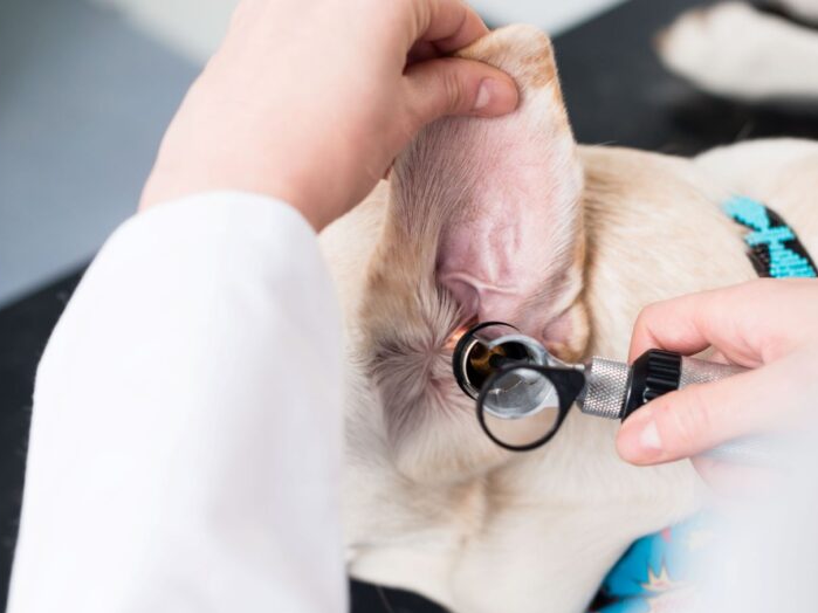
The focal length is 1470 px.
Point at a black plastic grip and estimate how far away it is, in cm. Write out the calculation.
Position in the image: (652, 379)
Endpoints: (621, 418), (675, 353)
Apparent size = √((675 − 621)² + (418 − 353)²) = 85 px
Real size ≈ 2.8 cm
Distance from the camera = focal length × real size ÷ apparent size = 1470 × 2.8 ÷ 85 = 48.4 cm
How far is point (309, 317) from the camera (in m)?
0.436
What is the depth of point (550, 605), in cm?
67.8
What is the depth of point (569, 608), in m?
0.681
